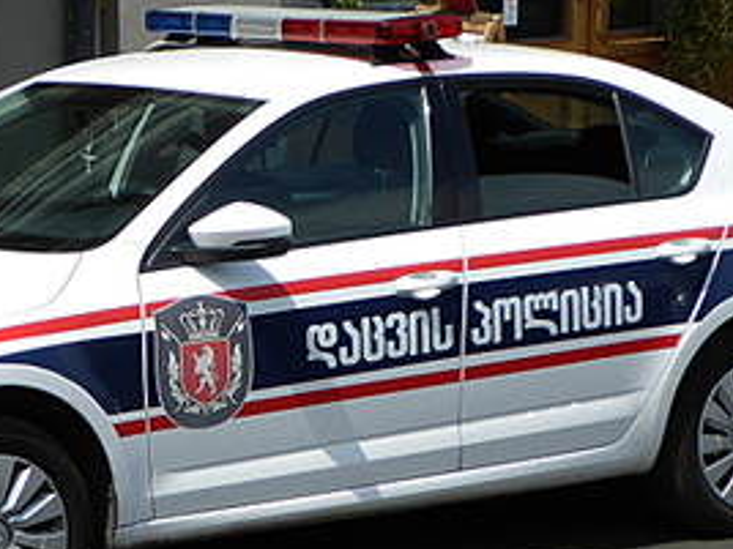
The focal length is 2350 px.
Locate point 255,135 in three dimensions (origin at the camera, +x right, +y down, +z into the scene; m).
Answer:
(-0.32, -0.40, 6.81)

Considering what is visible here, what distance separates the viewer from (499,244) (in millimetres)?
7137

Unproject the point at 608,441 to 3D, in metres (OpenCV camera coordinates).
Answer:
(0.76, 0.52, 7.41)

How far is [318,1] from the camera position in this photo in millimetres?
14058

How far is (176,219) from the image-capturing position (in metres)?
6.59

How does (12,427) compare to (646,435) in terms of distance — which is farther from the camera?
(646,435)

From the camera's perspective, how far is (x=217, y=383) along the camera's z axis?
6547mm

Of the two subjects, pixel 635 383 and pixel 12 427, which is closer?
pixel 12 427

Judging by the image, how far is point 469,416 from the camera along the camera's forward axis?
7083 millimetres

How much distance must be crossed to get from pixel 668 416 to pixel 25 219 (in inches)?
86.5

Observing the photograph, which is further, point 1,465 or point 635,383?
point 635,383

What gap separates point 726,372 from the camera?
25.1 ft

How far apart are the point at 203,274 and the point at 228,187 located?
0.32m

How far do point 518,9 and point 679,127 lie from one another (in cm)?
776

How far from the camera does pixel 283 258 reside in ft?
22.1

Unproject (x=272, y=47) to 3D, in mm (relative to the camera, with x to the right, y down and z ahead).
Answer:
(-309, -741, 7699)

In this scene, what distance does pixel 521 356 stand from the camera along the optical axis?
716cm

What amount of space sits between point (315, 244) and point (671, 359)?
1.34m

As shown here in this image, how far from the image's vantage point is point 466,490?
7124 mm

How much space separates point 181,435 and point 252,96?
3.62ft

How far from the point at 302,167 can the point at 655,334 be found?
132cm
